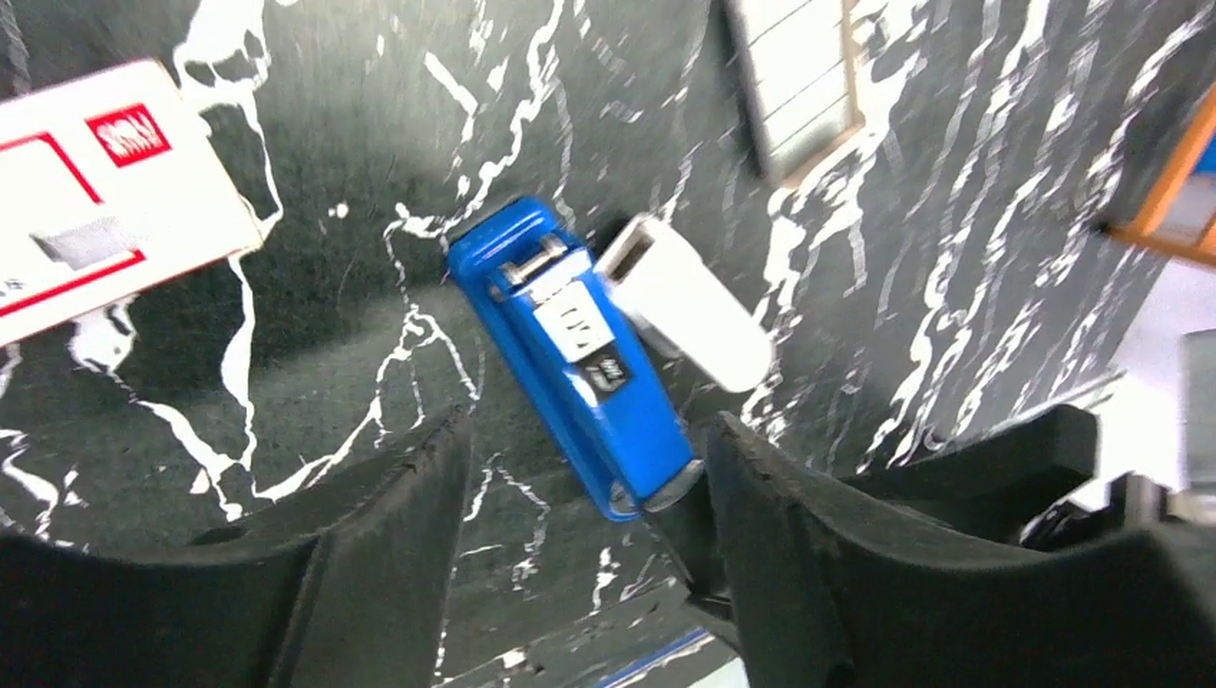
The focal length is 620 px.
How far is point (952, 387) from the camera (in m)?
0.415
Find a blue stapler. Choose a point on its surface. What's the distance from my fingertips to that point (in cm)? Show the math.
Where the fingertips would meet: at (586, 424), depth ≈ 14.9 cm
Blue stapler: at (568, 343), depth ≈ 16.5 cm
Ahead = object depth - fingertip depth = 16.5 - 14.9 = 1.6 cm
Right of the fingertips ≈ -0.5 cm
Down from the fingertips ≈ -1.9 cm
Straight-line distance = √(ahead² + right² + down²) = √(1.6² + (-0.5)² + (-1.9)²) = 2.5 cm
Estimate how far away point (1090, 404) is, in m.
0.623
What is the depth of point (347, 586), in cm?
8.0
